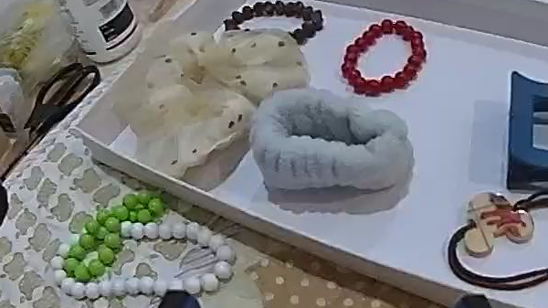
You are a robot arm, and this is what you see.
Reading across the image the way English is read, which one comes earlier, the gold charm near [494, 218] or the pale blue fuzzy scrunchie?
the pale blue fuzzy scrunchie
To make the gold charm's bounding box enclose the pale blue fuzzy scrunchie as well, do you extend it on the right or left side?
left
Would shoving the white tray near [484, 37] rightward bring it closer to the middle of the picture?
no
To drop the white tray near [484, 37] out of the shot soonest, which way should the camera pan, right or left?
left
